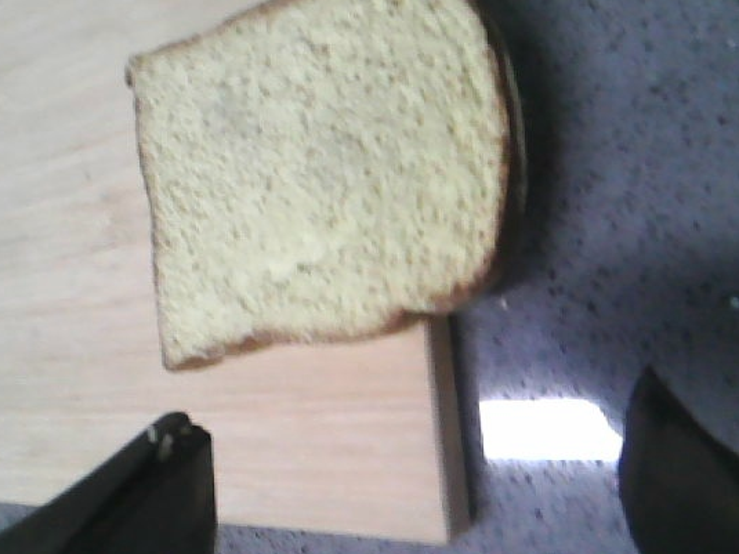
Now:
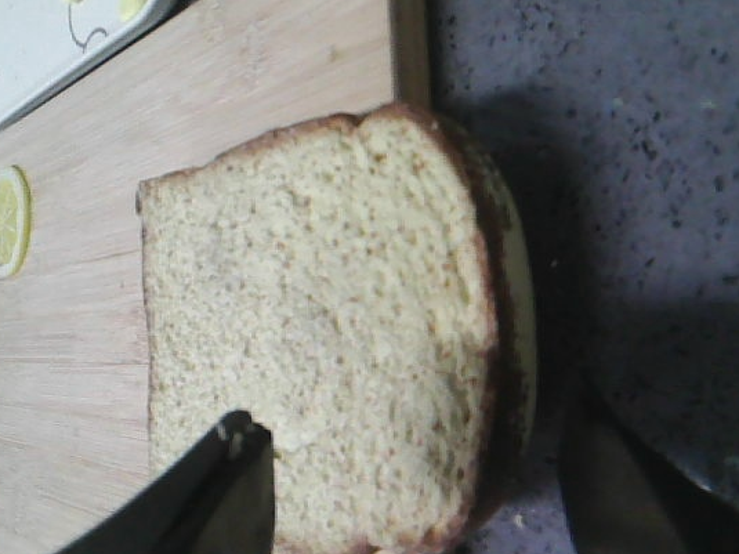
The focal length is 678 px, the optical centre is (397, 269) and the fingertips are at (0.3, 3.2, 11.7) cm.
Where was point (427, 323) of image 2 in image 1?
[448, 125]
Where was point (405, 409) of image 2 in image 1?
[431, 197]
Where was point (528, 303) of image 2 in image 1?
[519, 108]
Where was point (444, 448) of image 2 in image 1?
[466, 219]
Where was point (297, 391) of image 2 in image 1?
[325, 207]
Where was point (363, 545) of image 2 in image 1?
[398, 313]
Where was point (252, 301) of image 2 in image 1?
[271, 142]
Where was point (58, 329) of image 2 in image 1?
[4, 235]
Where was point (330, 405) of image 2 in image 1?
[360, 210]
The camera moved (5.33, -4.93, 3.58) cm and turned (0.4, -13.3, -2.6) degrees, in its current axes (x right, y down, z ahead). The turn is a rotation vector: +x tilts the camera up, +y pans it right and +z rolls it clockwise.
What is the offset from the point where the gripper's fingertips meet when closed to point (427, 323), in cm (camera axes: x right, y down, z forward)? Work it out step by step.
Same point in image 1: (448, 125)
Lens distortion: small
Corrected for the turn = (448, 125) rotated by (-0.4, 13.3, 2.6) degrees = (619, 130)
Disparity in y = 130 − 323 = -193 px
Pixels from centre = 130 − 269 = -139 px
Depth = (focal length × move down − pixels from centre × move ahead) ÷ disparity = (678 × (-4.93) − (-139) × 3.58) ÷ (-193) = (-3342.54 − (-497.62)) ÷ (-193) = -2844.92 ÷ (-193) = 14.7 cm
Right of the camera = (x − centre x) × depth ÷ focal length = (427 − 397) × 14.7 ÷ 678 = 0.7 cm
Down from the camera = (y − centre y) × depth ÷ focal length = (323 − 269) × 14.7 ÷ 678 = 1.2 cm
From the fingertips = (right, down, depth) − fingertips = (0.7, 1.2, 14.7) − (0.3, 3.2, 11.7) = (0.4, -2.0, 3.0) cm
Would the fingertips close on that exact spot? no
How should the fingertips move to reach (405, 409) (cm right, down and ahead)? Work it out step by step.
Same point in image 1: (431, 197)
Lens distortion: small
Corrected for the turn = (431, 197) rotated by (-0.4, 13.3, 2.6) degrees = (597, 204)
Disparity in y = 204 − 409 = -205 px
Pixels from centre = 204 − 269 = -65 px
Depth = (focal length × move down − pixels from centre × move ahead) ÷ disparity = (678 × (-4.93) − (-65) × 3.58) ÷ (-205) = (-3342.54 − (-232.7)) ÷ (-205) = -3109.84 ÷ (-205) = 15.2 cm
Right of the camera = (x − centre x) × depth ÷ focal length = (405 − 397) × 15.2 ÷ 678 = 0.2 cm
Down from the camera = (y − centre y) × depth ÷ focal length = (409 − 269) × 15.2 ÷ 678 = 3.1 cm
From the fingertips = (right, down, depth) − fingertips = (0.2, 3.1, 15.2) − (0.3, 3.2, 11.7) = (-0.1, -0.1, 3.5) cm
Would the fingertips close on that exact spot? no
